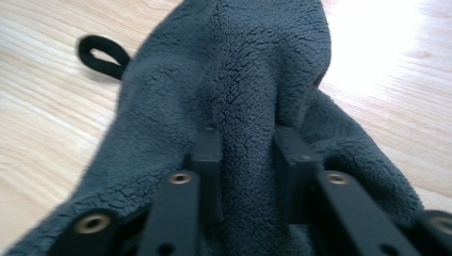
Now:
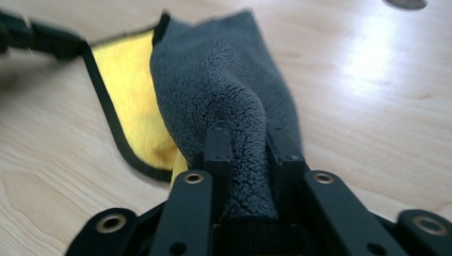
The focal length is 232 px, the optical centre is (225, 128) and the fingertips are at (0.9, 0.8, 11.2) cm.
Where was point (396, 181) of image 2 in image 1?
[448, 175]
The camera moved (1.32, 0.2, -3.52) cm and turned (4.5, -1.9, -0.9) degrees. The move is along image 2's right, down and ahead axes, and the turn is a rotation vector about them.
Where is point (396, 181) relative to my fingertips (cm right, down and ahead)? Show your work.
In image 1: (448, 175)
Lens distortion: small
Corrected for the turn = (448, 175) rotated by (-4.5, 1.9, 0.9) degrees = (467, 200)
Disparity in x = 467 - 396 = 71 px
Pixels from centre = 467 - 225 = 242 px
Depth = (focal length * move right - pixels from centre * move ahead) / disparity = (232 * 1.32 - 242 * (-3.52)) / 71 = (306.24 - (-851.84)) / 71 = 1158.08 / 71 = 16.3 cm
Right of the camera = (x - centre x) * depth / focal length = (396 - 225) * 16.3 / 232 = 12.0 cm
Down from the camera = (y - centre y) * depth / focal length = (181 - 128) * 16.3 / 232 = 3.7 cm
Offset = (right, down, depth) - fingertips = (12.0, 3.7, 16.3) - (0.9, 0.8, 11.2) = (11.1, 2.9, 5.1) cm
Between the fingers? no
